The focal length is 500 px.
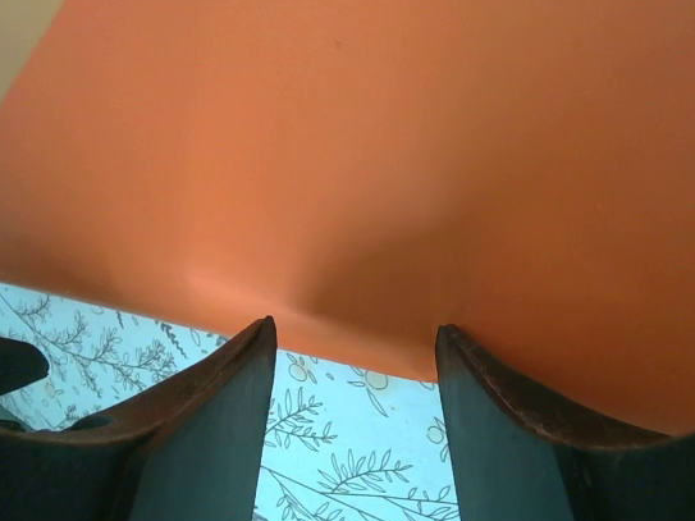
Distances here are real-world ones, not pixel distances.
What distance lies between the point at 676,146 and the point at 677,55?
20 mm

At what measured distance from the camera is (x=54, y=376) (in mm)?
289

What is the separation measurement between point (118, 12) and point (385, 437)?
0.604 feet

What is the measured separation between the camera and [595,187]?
12.1cm

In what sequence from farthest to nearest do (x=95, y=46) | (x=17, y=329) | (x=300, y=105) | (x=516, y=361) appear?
(x=17, y=329) → (x=95, y=46) → (x=300, y=105) → (x=516, y=361)

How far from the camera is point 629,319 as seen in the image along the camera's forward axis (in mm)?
122

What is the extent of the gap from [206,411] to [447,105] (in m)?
0.098

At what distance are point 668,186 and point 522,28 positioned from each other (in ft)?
0.168

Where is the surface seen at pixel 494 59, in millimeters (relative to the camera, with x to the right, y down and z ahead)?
(37, -51, 127)

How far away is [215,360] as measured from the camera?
11.1 cm

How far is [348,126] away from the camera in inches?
5.97

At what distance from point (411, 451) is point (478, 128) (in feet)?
0.351

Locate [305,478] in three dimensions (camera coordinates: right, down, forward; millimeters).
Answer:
(-17, 87, 198)

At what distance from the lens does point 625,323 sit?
123 mm

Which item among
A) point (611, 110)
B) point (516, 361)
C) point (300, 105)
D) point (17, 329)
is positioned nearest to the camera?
point (611, 110)

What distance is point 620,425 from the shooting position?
74 mm

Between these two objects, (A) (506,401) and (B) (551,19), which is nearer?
(A) (506,401)

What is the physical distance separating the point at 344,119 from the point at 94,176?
122 mm

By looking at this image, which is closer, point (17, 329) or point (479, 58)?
point (479, 58)

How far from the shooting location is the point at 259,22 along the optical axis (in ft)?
0.523

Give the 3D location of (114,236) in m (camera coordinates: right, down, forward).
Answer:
(-0.098, -0.010, 0.213)

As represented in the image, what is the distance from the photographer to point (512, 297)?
0.137 metres

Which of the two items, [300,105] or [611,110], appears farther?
[300,105]
